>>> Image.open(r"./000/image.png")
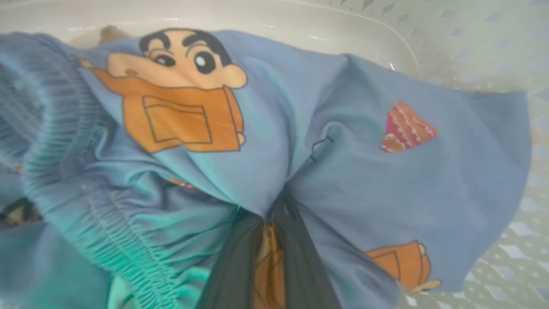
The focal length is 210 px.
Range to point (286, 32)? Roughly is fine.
10 centimetres

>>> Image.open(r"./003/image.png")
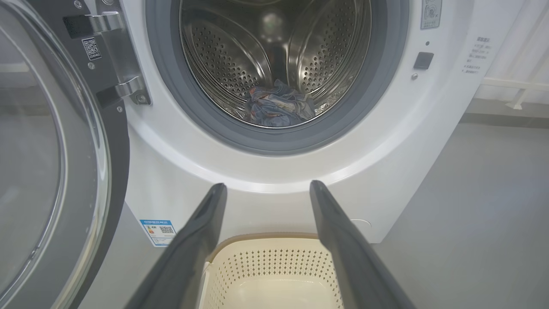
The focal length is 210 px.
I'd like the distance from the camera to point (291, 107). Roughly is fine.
51 centimetres

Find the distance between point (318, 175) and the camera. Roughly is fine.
38 centimetres

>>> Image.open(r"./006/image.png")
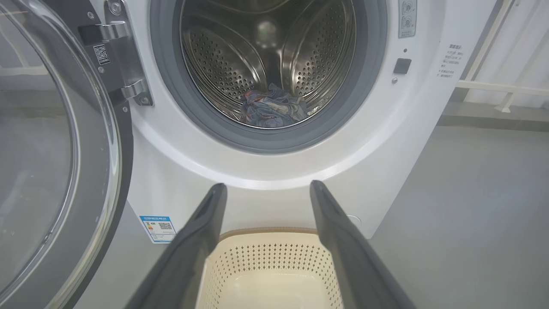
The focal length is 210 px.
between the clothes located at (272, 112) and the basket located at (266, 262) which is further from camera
The clothes

